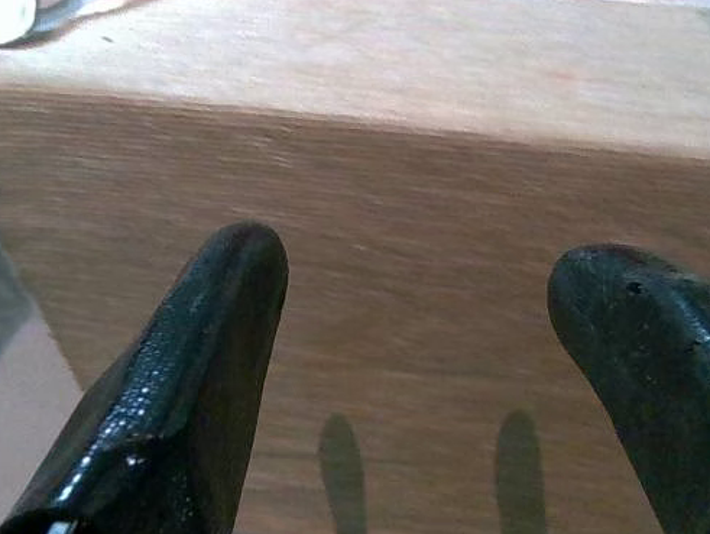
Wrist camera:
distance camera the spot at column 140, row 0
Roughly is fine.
9 inches
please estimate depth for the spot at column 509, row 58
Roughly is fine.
7 inches
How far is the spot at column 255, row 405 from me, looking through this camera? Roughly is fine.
4 inches
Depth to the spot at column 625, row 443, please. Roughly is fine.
3 inches
